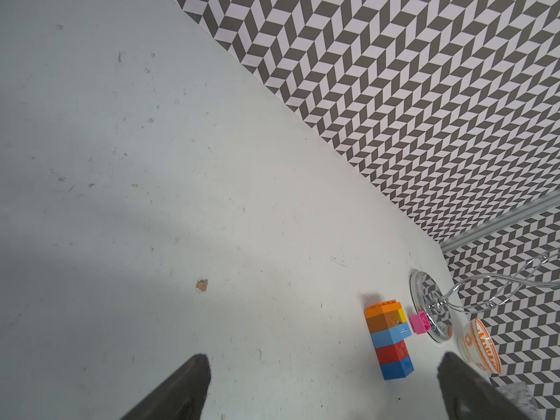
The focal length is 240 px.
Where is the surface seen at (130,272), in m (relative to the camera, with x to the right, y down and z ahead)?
(-0.107, 0.044, 0.186)

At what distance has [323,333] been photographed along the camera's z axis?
0.267m

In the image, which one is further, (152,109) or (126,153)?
(152,109)

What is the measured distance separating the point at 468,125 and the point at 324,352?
0.565 metres

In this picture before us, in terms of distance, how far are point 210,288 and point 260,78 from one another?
0.384 metres

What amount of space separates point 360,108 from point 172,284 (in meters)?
0.464

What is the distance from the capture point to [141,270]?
191 mm

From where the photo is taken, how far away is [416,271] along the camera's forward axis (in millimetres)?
536

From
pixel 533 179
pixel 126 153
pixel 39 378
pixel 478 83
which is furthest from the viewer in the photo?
pixel 533 179

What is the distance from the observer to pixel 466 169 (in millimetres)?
579

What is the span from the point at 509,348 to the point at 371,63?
84.0 centimetres

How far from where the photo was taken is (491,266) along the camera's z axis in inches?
27.63

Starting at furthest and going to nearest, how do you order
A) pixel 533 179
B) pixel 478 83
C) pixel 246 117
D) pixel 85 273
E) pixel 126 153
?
pixel 533 179
pixel 478 83
pixel 246 117
pixel 126 153
pixel 85 273

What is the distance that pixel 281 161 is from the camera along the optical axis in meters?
0.381

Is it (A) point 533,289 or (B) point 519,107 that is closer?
(B) point 519,107

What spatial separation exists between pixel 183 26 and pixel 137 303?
376 mm

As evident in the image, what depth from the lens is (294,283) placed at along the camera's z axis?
0.908ft

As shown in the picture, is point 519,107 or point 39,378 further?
point 519,107

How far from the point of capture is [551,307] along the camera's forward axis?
0.552 metres

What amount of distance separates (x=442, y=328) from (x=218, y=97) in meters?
0.577

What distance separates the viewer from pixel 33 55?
0.751 ft

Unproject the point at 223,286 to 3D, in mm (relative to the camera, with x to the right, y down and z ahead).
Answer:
(-50, 68, 222)

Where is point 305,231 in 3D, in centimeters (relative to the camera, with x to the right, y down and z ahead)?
(4.0, 3.0, 33.7)
